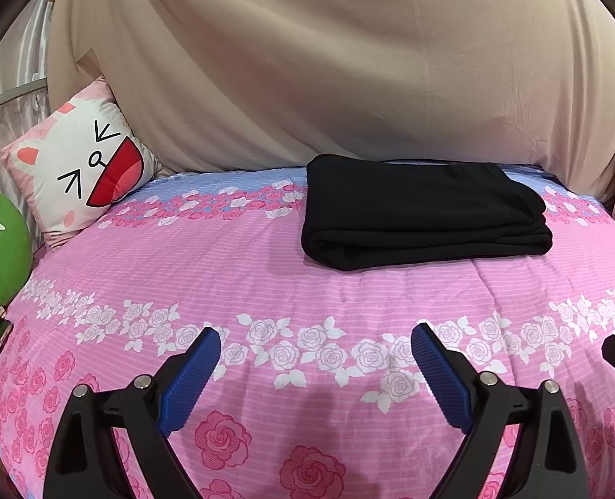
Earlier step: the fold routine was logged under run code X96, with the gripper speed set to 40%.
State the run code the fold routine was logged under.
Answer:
The fold routine was logged under run code X96.
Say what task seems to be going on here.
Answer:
Folding a garment on a bed
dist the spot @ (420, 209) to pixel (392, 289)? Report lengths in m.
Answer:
0.080 meters
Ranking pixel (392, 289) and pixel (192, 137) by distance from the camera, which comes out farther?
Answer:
Pixel (192, 137)
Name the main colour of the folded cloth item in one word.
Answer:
Black
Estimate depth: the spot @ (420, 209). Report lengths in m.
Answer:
0.218 meters
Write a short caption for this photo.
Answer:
Gripper facing folded cloth on a floral bedspread
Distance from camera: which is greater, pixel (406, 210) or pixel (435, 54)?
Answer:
Pixel (435, 54)
